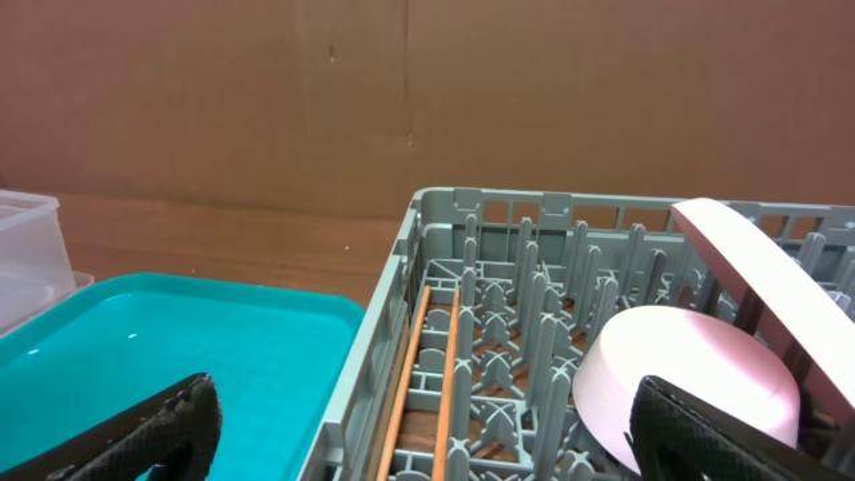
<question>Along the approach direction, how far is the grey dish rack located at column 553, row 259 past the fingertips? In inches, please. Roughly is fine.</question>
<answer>14 inches</answer>
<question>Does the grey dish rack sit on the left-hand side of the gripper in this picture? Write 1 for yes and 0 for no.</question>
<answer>0</answer>
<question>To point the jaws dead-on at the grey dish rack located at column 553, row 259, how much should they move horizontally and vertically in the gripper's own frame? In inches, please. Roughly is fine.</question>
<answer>Right: 6 inches / down: 6 inches</answer>
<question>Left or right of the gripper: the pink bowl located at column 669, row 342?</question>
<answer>Right</answer>
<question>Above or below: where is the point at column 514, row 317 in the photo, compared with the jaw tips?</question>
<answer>Above</answer>
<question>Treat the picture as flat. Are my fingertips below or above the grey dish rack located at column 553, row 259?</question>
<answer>Below</answer>
